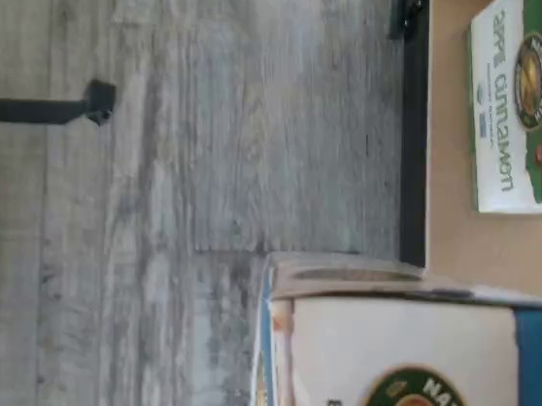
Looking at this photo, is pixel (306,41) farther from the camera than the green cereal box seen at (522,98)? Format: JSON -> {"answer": true}
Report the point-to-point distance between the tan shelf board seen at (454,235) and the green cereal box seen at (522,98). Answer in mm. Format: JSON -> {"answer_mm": 104}
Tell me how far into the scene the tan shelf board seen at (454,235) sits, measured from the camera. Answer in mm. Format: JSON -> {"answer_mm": 383}
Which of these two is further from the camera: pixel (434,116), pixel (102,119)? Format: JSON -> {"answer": "pixel (102,119)"}
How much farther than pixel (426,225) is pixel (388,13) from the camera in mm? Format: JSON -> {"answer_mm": 89}
